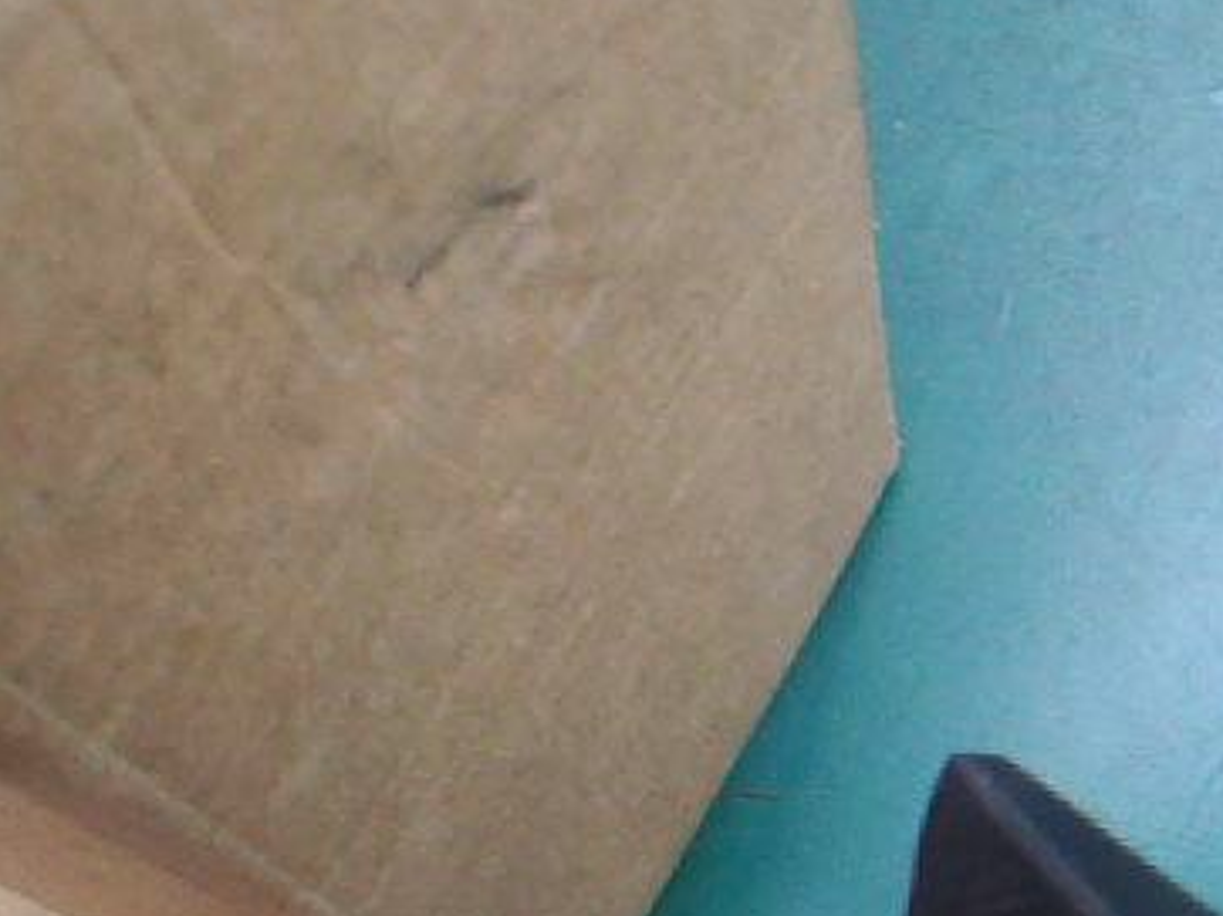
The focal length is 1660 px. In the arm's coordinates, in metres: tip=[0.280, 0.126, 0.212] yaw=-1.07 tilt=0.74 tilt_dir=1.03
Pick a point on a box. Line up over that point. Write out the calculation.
Box: pixel (190, 201)
Spot straight below the gripper: (809, 873)
Offset right in the image ≈ -0.002 m
Offset up in the image ≈ 0.039 m
Image right, in the arm's axes = (cos(yaw), sin(yaw)) = (cos(-1.07), sin(-1.07)) = (0.480, -0.877)
Image up, in the arm's axes = (-sin(yaw), cos(yaw)) = (0.877, 0.480)
Move = offset right * image right + offset up * image up = -0.002 * (0.480, -0.877) + 0.039 * (0.877, 0.480) = (0.033, 0.020) m
Target = tip + move = (0.280, 0.126) + (0.033, 0.020) = (0.313, 0.146) m
Length of the move = sqrt(0.033^2 + 0.020^2) = 0.039 m
Lined up before moving (within 0.02 m)? 0.039 >= 0.02, so no
